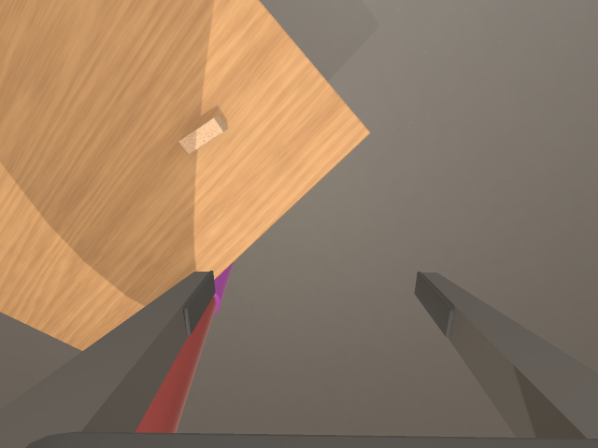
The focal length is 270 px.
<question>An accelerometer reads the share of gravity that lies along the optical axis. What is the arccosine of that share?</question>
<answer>Roughly 27 degrees.</answer>
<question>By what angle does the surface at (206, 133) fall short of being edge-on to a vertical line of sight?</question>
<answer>Roughly 90 degrees.</answer>
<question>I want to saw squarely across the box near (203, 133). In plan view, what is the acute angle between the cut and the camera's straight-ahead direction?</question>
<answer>Roughly 30 degrees.</answer>
